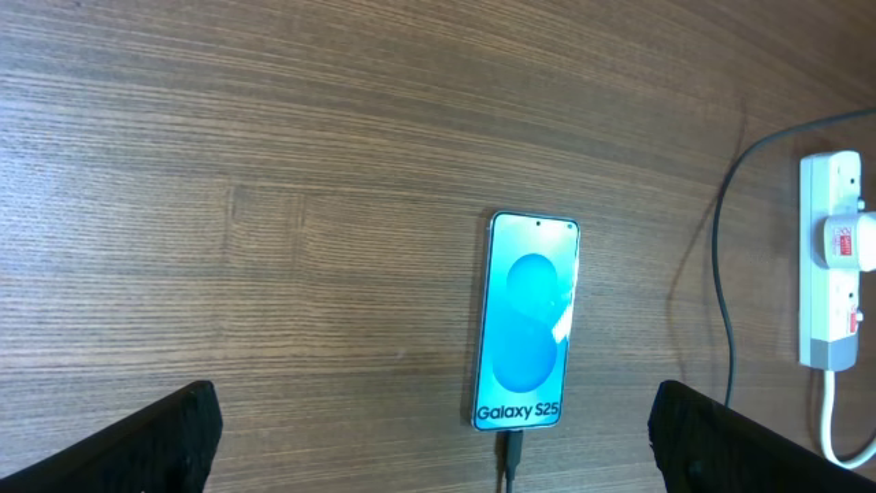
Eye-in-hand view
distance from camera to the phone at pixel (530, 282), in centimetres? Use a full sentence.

Along the camera's viewing axis, the phone at pixel (530, 282) is 30.1 centimetres out.

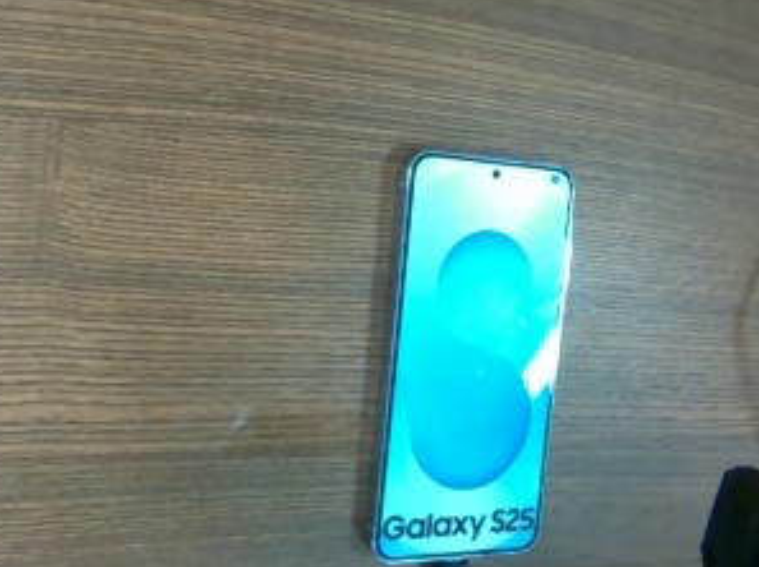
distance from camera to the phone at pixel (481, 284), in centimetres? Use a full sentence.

Along the camera's viewing axis, the phone at pixel (481, 284) is 30.1 centimetres out.

